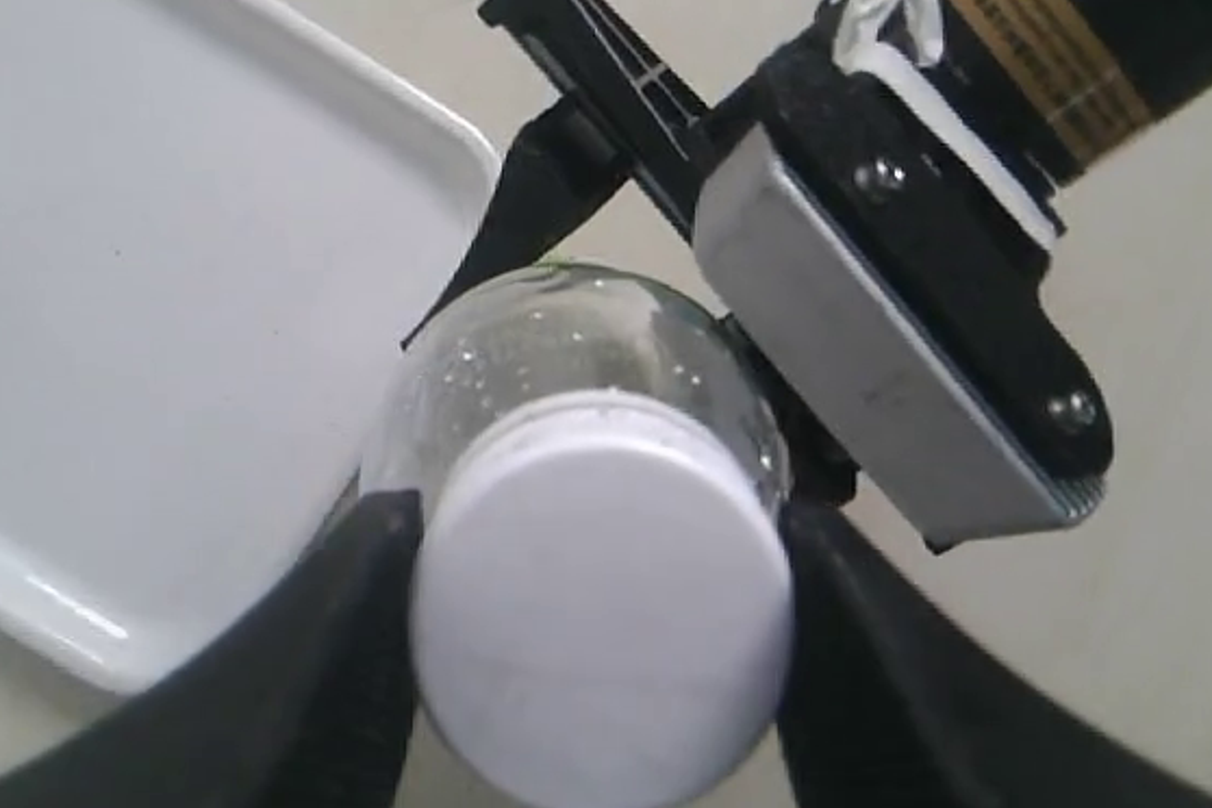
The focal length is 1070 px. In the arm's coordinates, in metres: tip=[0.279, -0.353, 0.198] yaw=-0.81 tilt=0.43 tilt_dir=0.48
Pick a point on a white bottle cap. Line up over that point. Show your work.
White bottle cap: at (604, 624)
Spot straight below the gripper: (517, 429)
Offset right in the image: about -0.004 m
Offset up in the image: about 0.001 m
Image right, in the arm's axes = (cos(yaw), sin(yaw)) = (cos(-0.81), sin(-0.81)) = (0.689, -0.724)
Image up, in the arm's axes = (-sin(yaw), cos(yaw)) = (0.724, 0.689)
Move = offset right * image right + offset up * image up = -0.004 * (0.689, -0.724) + 0.001 * (0.724, 0.689) = (-0.002, 0.004) m
New position = tip + move = (0.279, -0.353) + (-0.002, 0.004) = (0.277, -0.349) m
Distance to move = sqrt((-0.002)^2 + 0.004^2) = 0.004 m
Lined up before the move (within 0.02 m)? 0.004 < 0.02, so yes
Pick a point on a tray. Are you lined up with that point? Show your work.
Tray: at (124, 257)
Spot straight below the gripper: (517, 429)
Offset right in the image: about -0.119 m
Offset up in the image: about 0.054 m
Image right, in the arm's axes = (cos(yaw), sin(yaw)) = (cos(-0.81), sin(-0.81)) = (0.689, -0.724)
Image up, in the arm's axes = (-sin(yaw), cos(yaw)) = (0.724, 0.689)
Move = offset right * image right + offset up * image up = -0.119 * (0.689, -0.724) + 0.054 * (0.724, 0.689) = (-0.043, 0.123) m
New position = tip + move = (0.279, -0.353) + (-0.043, 0.123) = (0.236, -0.230) m
Distance to move = sqrt((-0.043)^2 + 0.123^2) = 0.130 m
Lined up (within 0.02 m)? 0.130 >= 0.02, so no
